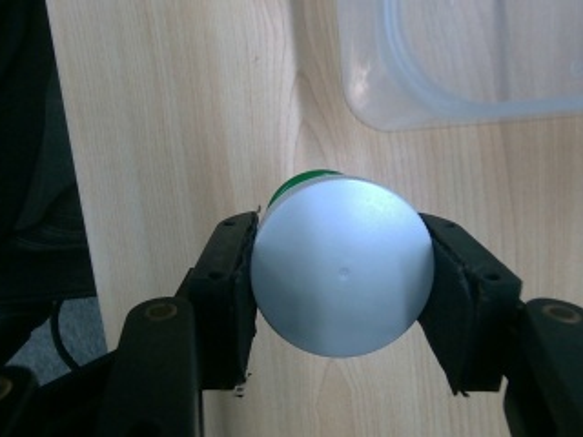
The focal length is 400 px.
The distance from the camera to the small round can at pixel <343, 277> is 3.4 inches.
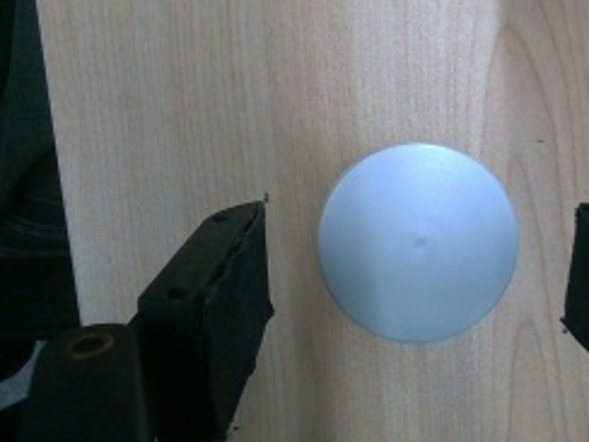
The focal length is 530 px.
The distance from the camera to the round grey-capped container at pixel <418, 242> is 3.9 inches.
